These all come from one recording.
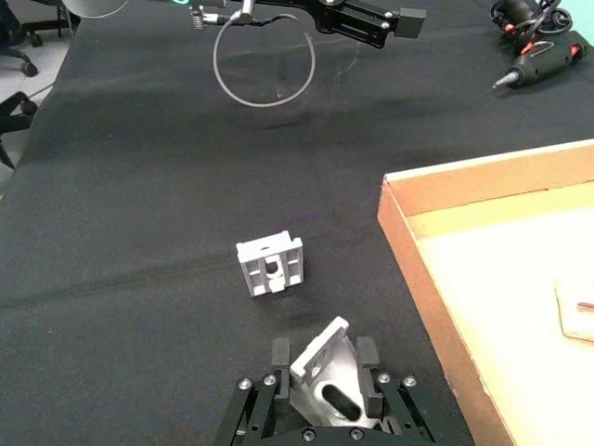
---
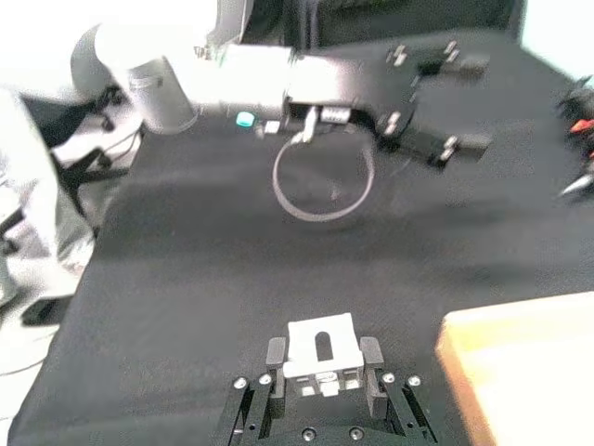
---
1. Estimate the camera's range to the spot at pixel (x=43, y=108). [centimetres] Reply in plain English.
I'd estimate 117.6 cm.
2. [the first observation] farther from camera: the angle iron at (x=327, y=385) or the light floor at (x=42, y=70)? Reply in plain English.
The light floor is further away.
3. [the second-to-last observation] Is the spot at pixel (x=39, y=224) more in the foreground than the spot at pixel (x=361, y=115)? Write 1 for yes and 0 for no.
1
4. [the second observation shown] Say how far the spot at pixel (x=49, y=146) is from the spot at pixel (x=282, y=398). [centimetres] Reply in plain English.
About 128.9 cm, straight-line.
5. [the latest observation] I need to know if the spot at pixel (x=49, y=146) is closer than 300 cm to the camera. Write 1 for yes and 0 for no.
1
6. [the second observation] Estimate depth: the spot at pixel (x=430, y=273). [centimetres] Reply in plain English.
Approximately 29.0 cm.
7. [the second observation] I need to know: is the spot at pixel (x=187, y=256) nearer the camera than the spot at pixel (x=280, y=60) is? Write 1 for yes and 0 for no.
0
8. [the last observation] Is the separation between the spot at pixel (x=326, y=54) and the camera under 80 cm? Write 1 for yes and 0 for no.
1
